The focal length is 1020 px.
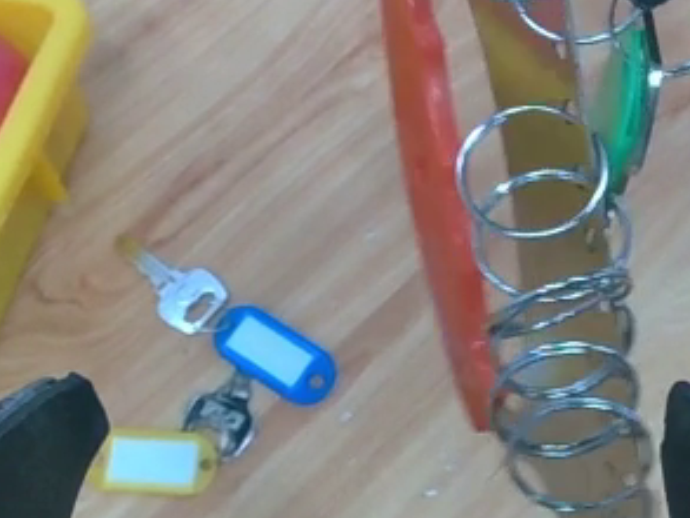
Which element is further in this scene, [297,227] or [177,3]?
[177,3]

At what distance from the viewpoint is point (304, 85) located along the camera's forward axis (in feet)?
1.416

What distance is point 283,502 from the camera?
0.346 meters

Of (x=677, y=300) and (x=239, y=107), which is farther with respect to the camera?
(x=239, y=107)

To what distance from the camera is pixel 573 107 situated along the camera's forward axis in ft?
0.491

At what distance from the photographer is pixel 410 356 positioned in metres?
0.369

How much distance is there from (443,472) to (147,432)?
104 mm

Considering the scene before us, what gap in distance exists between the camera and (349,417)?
0.360 meters

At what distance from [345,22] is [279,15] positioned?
1.16 inches

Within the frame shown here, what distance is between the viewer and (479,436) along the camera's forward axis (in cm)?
35.3

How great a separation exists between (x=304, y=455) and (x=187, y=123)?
153mm

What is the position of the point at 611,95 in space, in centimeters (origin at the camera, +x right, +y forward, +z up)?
(4.0, 15.3, 2.5)

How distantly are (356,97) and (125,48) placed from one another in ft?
0.342

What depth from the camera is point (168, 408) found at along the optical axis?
1.197 ft

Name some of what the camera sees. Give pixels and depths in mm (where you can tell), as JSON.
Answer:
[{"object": "blue tag", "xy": [274, 354], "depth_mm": 367}, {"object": "keys", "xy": [187, 293], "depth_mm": 384}, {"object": "silver rings", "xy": [549, 302]}, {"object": "green tag", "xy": [634, 100], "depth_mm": 153}, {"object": "yellow tag", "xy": [151, 460], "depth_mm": 351}, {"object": "keyring", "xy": [429, 182]}]

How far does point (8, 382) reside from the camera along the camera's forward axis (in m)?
0.373

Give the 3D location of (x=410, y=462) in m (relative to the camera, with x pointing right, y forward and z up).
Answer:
(0.023, 0.350, -0.070)
